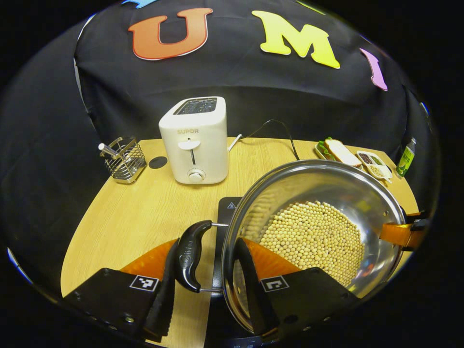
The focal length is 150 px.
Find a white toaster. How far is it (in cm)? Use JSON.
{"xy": [193, 123], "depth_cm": 22.1}
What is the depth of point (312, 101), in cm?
40.2
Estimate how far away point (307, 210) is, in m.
0.193
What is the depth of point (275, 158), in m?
0.382
